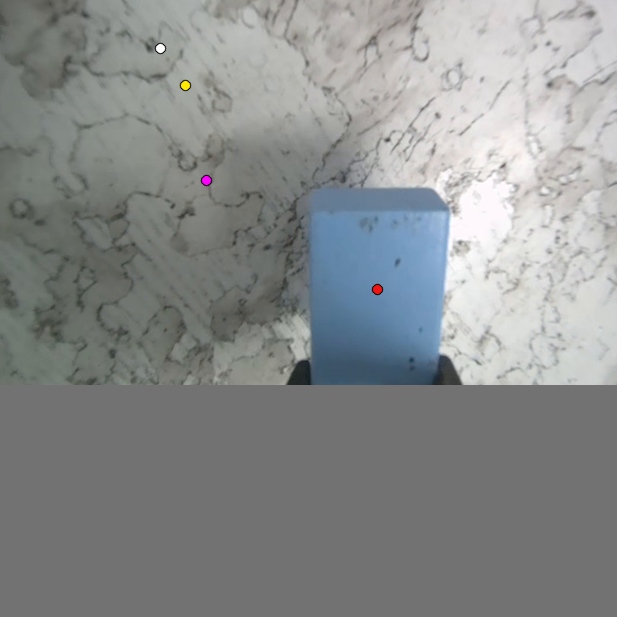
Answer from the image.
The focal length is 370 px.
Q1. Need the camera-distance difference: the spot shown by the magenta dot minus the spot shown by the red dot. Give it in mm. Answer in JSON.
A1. {"value_mm": 32}

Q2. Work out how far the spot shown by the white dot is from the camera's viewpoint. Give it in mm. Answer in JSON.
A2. {"value_mm": 99}

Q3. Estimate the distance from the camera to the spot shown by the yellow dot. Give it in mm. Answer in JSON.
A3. {"value_mm": 101}

